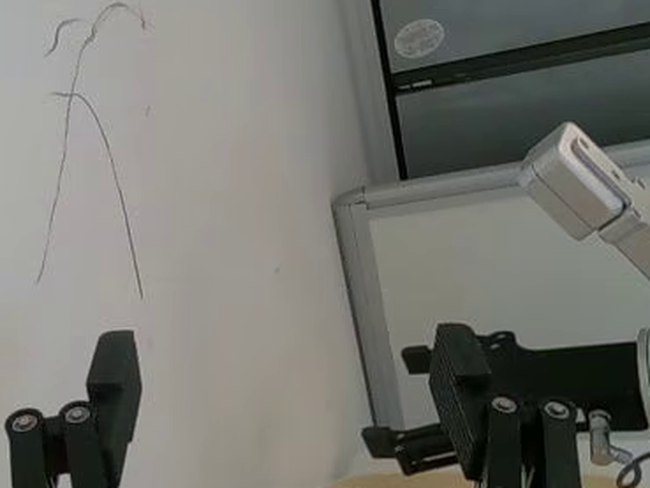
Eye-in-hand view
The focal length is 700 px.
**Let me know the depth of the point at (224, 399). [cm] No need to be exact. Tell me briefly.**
Close to 44 centimeters.

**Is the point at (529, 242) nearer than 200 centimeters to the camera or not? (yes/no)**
yes

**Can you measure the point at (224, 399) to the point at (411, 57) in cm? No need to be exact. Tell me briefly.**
Somewhere around 95 centimeters.

